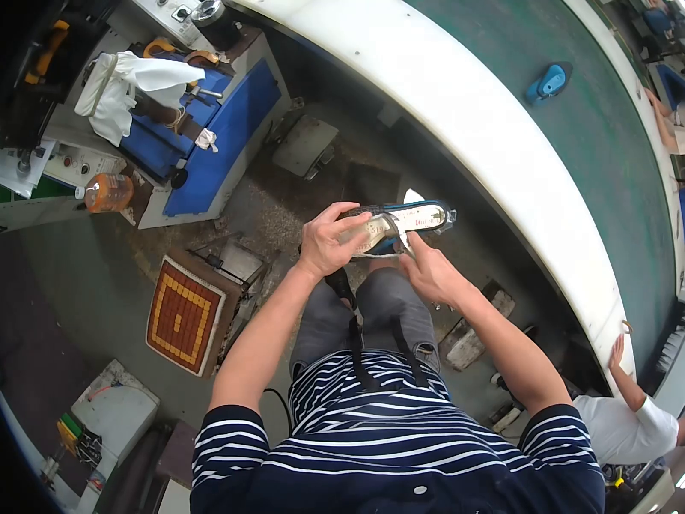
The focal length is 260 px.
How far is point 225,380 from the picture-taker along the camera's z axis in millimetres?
317

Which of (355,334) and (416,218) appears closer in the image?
(416,218)

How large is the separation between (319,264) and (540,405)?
16.23 inches

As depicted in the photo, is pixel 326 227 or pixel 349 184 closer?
pixel 326 227

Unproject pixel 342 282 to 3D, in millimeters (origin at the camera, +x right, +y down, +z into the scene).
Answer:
(-2, 124, 1270)

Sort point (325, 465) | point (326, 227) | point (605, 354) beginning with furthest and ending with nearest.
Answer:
point (605, 354), point (326, 227), point (325, 465)

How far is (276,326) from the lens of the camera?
0.385 metres

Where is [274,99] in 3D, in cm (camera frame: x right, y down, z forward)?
(-27.7, -60.0, 86.1)

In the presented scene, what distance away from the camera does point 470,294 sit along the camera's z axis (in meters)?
0.344

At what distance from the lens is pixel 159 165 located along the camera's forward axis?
1.871 ft

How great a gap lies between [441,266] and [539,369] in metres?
0.222

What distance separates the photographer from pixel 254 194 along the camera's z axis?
1205 millimetres

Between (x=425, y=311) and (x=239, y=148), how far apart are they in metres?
0.855

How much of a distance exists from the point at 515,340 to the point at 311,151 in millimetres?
983

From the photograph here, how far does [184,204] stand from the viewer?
2.530 ft

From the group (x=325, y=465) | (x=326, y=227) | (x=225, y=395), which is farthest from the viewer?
(x=326, y=227)

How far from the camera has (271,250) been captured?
126.2cm

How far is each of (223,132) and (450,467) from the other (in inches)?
36.51

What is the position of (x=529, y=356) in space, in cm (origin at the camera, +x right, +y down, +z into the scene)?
(26.1, 14.4, 28.6)

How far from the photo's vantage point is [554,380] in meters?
0.257

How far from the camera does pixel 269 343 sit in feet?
1.244

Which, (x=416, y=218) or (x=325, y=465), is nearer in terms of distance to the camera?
(x=325, y=465)

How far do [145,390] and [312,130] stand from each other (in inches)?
81.60
